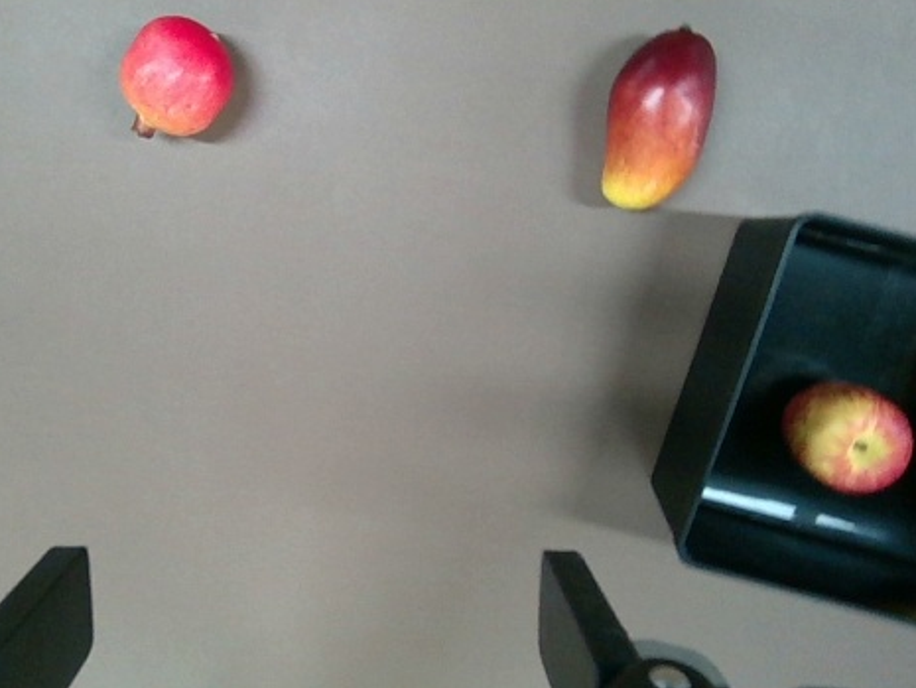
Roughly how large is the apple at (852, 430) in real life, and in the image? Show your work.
Real size ≈ 7.2 cm
Edge pixels: (810, 473), (885, 398)
Apparent size = √((885 - 810)² + (473 - 398)²) = 106 px
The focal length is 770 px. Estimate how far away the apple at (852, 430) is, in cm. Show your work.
Depth = focal length · real size / apparent size = 770 · 7.2 / 106 = 52.3 cm
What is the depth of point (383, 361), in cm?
60.1
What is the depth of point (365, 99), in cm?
56.4
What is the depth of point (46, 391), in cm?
63.3
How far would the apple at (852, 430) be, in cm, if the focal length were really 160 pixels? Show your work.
Depth = focal length · real size / apparent size = 160 · 7.2 / 106 = 10.9 cm
